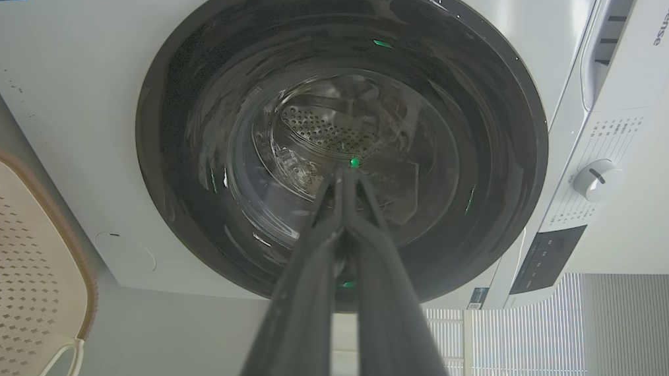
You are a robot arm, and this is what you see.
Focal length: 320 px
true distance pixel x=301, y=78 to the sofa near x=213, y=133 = Not in the image
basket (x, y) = x=30, y=274
